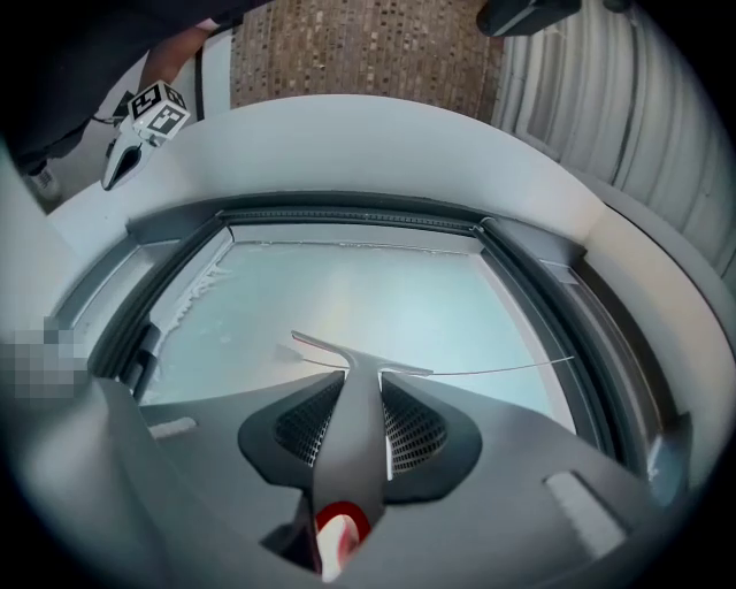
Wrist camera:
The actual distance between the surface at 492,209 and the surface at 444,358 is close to 51.3 centimeters.
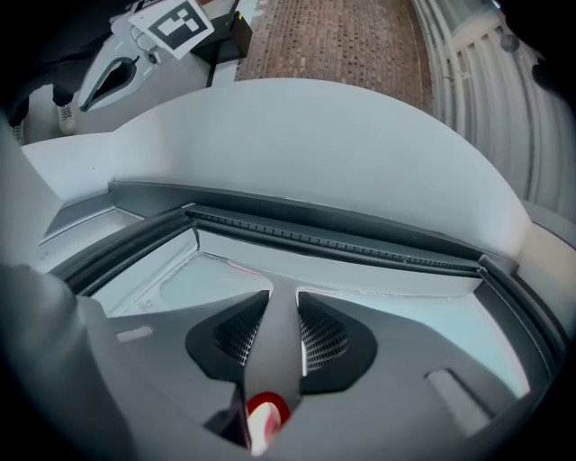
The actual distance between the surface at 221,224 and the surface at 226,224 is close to 0.9 centimeters.
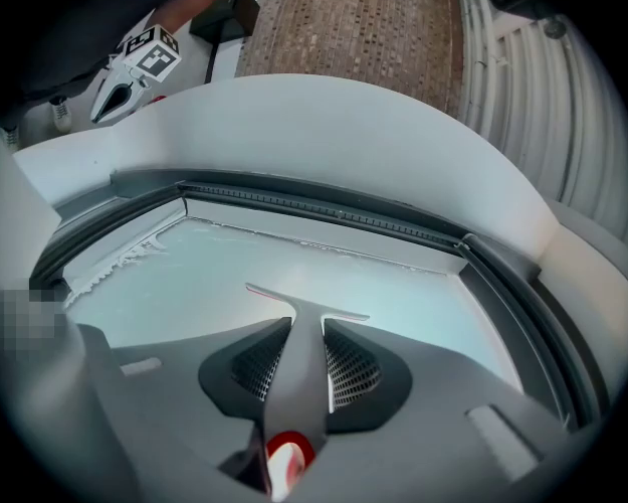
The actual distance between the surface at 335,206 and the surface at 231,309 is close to 25.7 centimeters.
